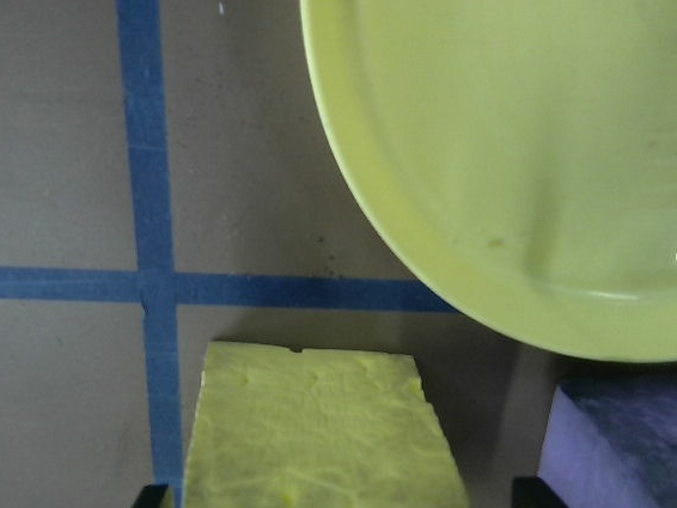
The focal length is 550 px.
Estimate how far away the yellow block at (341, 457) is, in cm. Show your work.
True size: about 6.0 cm
Edges: (187, 457), (452, 457)
Size in the image = 452 - 187 = 265 px
Distance from the camera = focal length * true size / size in the image = 550 * 6.0 / 265 = 12.5 cm
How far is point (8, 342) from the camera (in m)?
0.17
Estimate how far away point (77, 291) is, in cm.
15.8
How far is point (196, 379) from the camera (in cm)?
17.1
